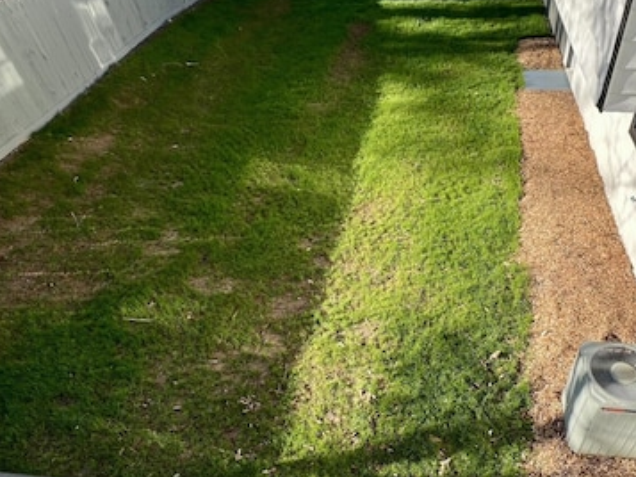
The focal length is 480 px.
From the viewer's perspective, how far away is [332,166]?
7953 millimetres

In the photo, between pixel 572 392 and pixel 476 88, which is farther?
pixel 476 88

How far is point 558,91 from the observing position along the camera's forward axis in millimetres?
8888

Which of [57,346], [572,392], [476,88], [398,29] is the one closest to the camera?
[572,392]

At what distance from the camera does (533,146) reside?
7684mm

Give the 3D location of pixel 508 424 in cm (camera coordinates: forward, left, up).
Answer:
(430, -186, -182)

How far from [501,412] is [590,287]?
2.06m

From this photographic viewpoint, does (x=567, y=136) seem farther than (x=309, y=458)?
Yes

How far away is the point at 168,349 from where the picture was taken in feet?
18.4

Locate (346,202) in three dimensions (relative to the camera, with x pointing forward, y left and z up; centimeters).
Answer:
(727, -48, 52)

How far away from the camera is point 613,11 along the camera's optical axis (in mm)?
3288

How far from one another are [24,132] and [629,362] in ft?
29.9

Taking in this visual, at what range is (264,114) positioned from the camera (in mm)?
9333

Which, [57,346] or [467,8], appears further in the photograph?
[467,8]

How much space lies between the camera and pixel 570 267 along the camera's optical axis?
5544 millimetres

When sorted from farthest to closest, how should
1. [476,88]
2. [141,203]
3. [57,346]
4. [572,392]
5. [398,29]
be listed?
[398,29] > [476,88] > [141,203] > [57,346] > [572,392]

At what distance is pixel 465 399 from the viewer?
4569 millimetres

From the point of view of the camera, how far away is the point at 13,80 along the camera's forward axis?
8543 mm

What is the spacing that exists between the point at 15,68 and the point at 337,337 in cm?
670

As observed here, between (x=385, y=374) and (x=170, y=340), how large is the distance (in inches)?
96.0

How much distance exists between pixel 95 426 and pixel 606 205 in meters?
6.79

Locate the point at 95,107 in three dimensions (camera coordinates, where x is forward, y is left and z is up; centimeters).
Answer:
(950, 371, 222)

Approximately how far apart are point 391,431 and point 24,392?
3.65 meters
